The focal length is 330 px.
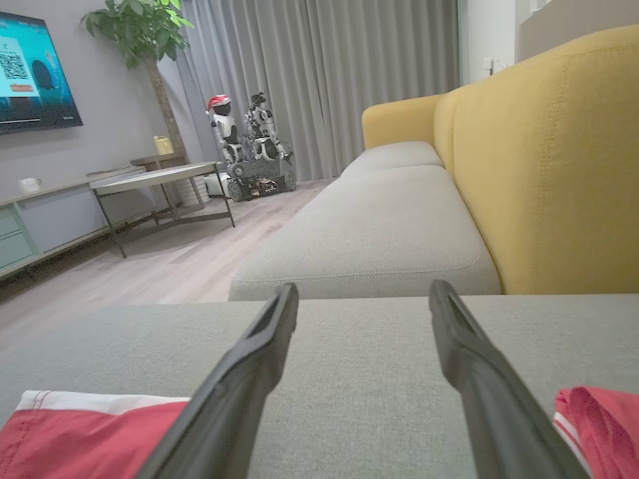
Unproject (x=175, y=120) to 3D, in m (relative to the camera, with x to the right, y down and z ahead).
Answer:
(-1.417, -1.172, 3.525)

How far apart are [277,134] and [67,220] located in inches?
88.71

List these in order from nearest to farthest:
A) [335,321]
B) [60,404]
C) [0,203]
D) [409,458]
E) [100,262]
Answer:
[409,458] < [60,404] < [335,321] < [0,203] < [100,262]

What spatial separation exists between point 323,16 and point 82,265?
121.08 inches

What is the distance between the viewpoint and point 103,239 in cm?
280.9

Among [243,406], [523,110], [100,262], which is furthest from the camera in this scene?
[100,262]

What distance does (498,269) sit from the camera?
23.90 inches

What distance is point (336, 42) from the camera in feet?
11.344

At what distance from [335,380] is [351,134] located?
3.681m

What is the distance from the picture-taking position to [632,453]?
0.489 feet

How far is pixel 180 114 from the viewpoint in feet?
12.808

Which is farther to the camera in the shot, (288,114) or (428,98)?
(288,114)

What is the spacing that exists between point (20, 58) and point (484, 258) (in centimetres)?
314.6

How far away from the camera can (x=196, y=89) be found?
13.057 feet

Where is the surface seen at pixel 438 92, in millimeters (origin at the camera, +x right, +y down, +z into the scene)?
(1218, -1506, 3354)

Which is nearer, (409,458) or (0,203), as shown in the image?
(409,458)

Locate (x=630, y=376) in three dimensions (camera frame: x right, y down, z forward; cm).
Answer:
(25.8, 11.3, 23.1)

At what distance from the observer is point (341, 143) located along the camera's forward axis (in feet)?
12.421

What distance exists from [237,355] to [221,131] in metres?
3.966

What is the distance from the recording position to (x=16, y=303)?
1.857 m

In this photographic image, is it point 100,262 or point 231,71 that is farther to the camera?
point 231,71

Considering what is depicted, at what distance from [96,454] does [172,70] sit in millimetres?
4353

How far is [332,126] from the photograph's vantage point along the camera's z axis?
3.752 m
